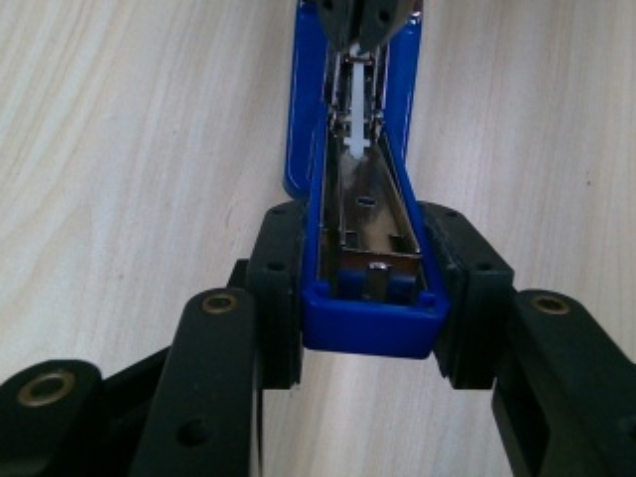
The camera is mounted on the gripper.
In this image, which is closer: the spot at pixel (519, 48) or the spot at pixel (360, 44)?
The spot at pixel (360, 44).
Checking: how far is the spot at pixel (144, 289) from my camera right now? No need to be exact.
About 17 cm.
The spot at pixel (422, 144): more than 8 cm from the lens or not? (yes/no)
Yes.
Find the distance between the spot at pixel (519, 48) and the spot at pixel (144, 289). No need to be exact.
About 20 cm.
Compared with the spot at pixel (607, 76), is the spot at pixel (408, 448) closer to the camera? (yes/no)
Yes.
How far into the scene is the spot at pixel (277, 175), counting from the camera? No need to be exact.
About 18 cm.
